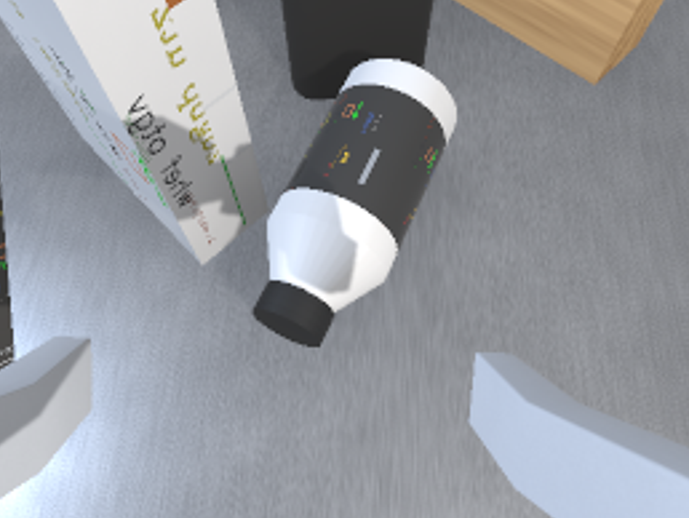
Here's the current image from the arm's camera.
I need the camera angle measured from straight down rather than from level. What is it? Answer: about 25 deg
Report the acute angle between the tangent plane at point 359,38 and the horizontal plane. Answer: about 90 deg
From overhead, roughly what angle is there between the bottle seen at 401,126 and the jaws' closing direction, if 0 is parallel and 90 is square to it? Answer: about 66 deg
